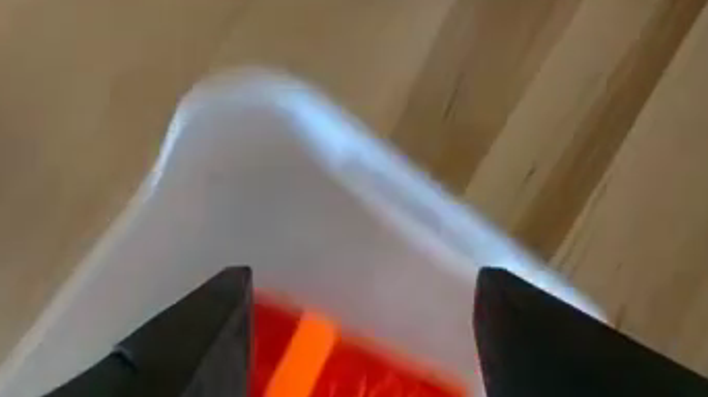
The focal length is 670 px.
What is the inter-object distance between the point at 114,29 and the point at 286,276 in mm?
111

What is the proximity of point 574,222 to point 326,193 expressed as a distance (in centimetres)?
9.9

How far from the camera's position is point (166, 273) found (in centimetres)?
24.2

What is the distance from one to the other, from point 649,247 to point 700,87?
6.9cm

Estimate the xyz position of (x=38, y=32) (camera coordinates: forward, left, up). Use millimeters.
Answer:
(237, 116, 61)

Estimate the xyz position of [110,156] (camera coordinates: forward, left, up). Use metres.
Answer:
(0.240, 0.089, 0.015)

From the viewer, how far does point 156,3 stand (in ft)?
0.802

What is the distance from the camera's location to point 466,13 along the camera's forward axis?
10.42 inches

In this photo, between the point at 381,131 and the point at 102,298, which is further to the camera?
the point at 381,131

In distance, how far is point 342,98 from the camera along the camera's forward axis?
255 mm

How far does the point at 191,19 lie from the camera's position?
0.246 m

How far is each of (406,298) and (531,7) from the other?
0.125m

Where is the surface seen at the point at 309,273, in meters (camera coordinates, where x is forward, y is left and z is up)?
(0.250, 0.017, -0.028)

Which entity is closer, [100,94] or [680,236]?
[100,94]

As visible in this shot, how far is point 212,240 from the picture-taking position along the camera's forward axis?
0.804ft

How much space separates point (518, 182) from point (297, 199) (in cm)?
8.7

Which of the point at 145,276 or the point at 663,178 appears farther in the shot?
the point at 663,178

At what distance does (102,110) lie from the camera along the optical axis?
240 millimetres

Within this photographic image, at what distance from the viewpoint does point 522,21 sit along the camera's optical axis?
10.57 inches

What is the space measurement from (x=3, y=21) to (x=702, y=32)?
275mm

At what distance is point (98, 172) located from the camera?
0.239 meters
